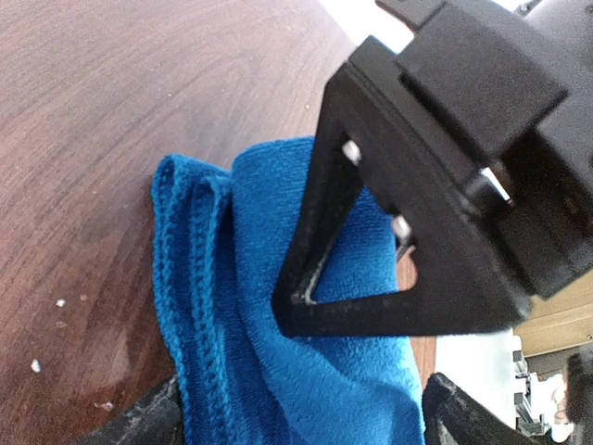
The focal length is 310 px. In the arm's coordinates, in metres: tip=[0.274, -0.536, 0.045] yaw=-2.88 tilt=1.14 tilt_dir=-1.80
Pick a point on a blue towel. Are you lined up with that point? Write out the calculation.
Blue towel: at (256, 387)
Spot straight below the gripper: (307, 393)
Error right in the image ≈ -0.007 m
Error up in the image ≈ 0.002 m
Image right, in the arm's axes = (cos(yaw), sin(yaw)) = (cos(-2.88), sin(-2.88)) = (-0.966, -0.259)
Image up, in the arm's axes = (-sin(yaw), cos(yaw)) = (0.259, -0.966)
Move = error right · image right + error up · image up = -0.007 · (-0.966, -0.259) + 0.002 · (0.259, -0.966) = (0.007, 0.000) m
New position = tip + move = (0.274, -0.536) + (0.007, 0.000) = (0.281, -0.536) m
Length of the move = √(0.007² + 0.000²) = 0.007 m
Lined up (within 0.02 m)? 0.007 < 0.02, so yes
